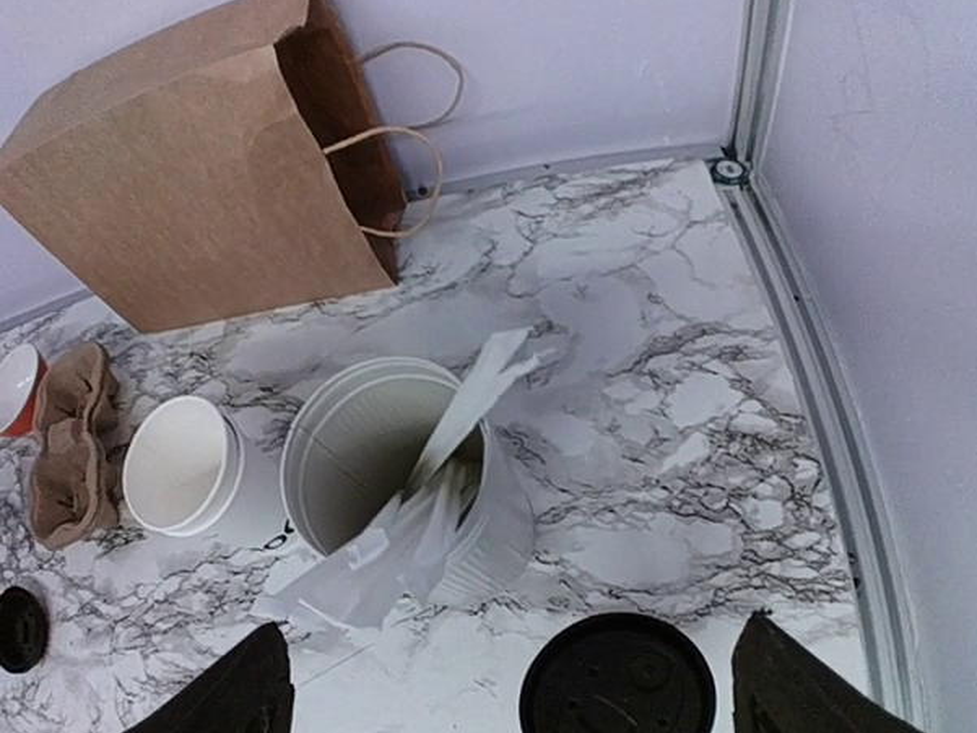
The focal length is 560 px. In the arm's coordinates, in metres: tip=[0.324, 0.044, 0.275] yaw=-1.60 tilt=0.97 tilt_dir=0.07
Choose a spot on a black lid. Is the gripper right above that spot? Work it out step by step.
Black lid: pixel (620, 691)
Going straight down, the gripper lands at: (561, 662)
Offset right in the image: about 0.024 m
Offset up in the image: about -0.014 m
Image right, in the arm's axes = (cos(yaw), sin(yaw)) = (cos(-1.60), sin(-1.60)) = (-0.029, -1.000)
Image up, in the arm's axes = (-sin(yaw), cos(yaw)) = (1.000, -0.029)
Move = offset right * image right + offset up * image up = 0.024 * (-0.029, -1.000) + (-0.014) * (1.000, -0.029) = (-0.015, -0.024) m
Target = tip + move = (0.324, 0.044) + (-0.015, -0.024) = (0.309, 0.020) m
Distance to move = sqrt((-0.015)^2 + (-0.024)^2) = 0.028 m
Lined up (within 0.02 m)? 0.028 >= 0.02, so no
